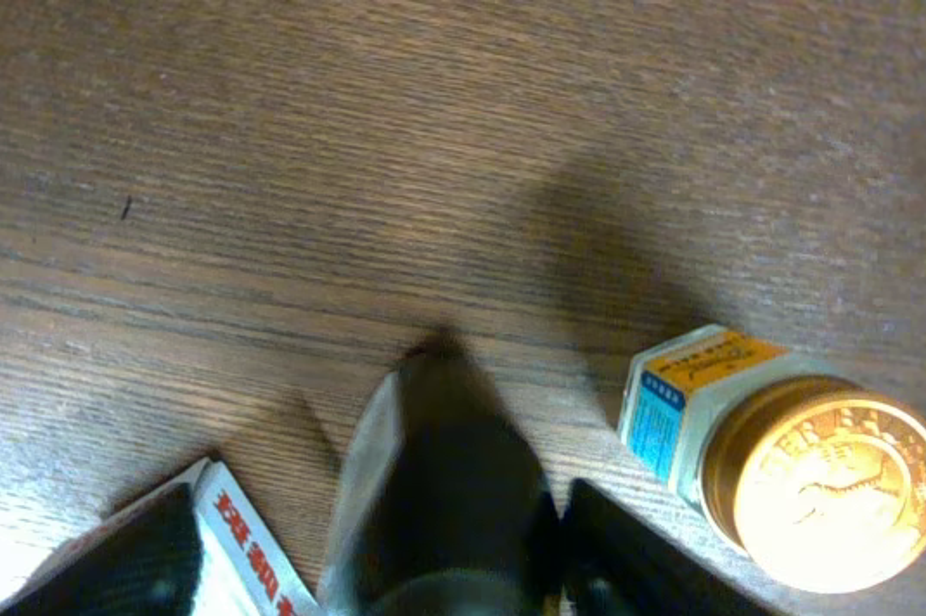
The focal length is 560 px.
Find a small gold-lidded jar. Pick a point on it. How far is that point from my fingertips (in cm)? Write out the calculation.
Where the fingertips would meet: at (381, 511), depth: about 9.5 cm
Small gold-lidded jar: at (793, 455), depth: about 9.9 cm
Ahead = object depth - fingertip depth = 9.9 - 9.5 = 0.4 cm
Right of the fingertips: about 7.3 cm
Down from the fingertips: about -0.8 cm
Distance = sqrt(ahead^2 + right^2 + down^2) = sqrt(0.4^2 + 7.3^2 + (-0.8)^2) = 7.4 cm
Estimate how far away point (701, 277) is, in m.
0.146
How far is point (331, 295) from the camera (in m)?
0.148
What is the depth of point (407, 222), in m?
0.144
